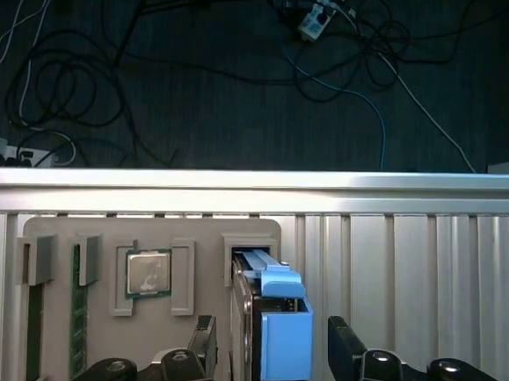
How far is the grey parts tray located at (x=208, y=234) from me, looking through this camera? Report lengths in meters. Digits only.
0.284
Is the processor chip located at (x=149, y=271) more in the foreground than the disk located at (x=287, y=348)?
No.
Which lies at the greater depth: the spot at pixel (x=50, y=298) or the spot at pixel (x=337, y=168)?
spot at pixel (x=337, y=168)
